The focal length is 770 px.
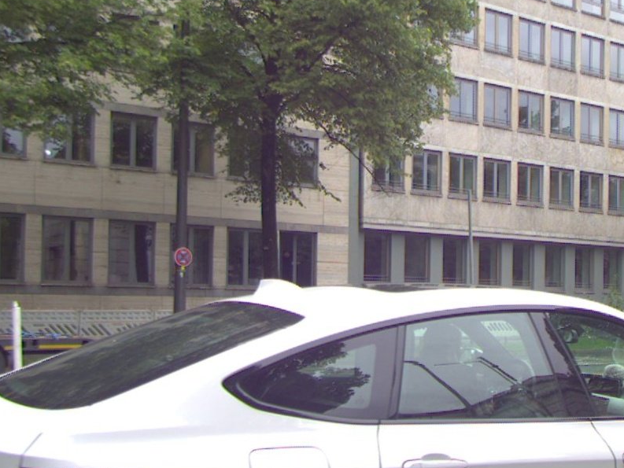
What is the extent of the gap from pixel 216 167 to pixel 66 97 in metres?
13.0

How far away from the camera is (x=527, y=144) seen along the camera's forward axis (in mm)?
33143

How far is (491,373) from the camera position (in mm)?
3497

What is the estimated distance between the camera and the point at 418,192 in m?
30.5

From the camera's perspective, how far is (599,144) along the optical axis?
35.2m

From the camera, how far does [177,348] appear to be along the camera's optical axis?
278cm

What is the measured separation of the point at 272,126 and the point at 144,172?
5.22m

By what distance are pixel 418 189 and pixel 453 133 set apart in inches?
113

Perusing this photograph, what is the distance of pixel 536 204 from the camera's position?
33266mm

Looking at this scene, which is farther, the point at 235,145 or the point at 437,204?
the point at 437,204

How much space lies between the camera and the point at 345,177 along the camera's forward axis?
29190 mm

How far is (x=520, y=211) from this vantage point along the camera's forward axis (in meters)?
32.8

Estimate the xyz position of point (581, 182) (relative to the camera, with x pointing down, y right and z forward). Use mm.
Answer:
(-2283, 12442, 34922)

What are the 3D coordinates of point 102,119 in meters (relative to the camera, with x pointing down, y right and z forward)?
(-3.42, -6.49, 25.32)

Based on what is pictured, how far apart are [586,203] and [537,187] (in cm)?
319

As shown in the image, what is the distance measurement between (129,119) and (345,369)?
2453 centimetres

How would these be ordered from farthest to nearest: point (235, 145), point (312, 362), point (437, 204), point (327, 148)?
point (437, 204), point (327, 148), point (235, 145), point (312, 362)

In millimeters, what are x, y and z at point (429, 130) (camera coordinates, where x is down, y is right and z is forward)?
(-3941, 4705, 30836)

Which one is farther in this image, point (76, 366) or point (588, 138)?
point (588, 138)

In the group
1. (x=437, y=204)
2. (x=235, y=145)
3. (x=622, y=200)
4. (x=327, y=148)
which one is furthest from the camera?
(x=622, y=200)

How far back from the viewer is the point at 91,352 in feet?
7.21

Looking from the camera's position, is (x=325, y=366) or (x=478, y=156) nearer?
(x=325, y=366)

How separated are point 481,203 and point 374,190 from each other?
518cm
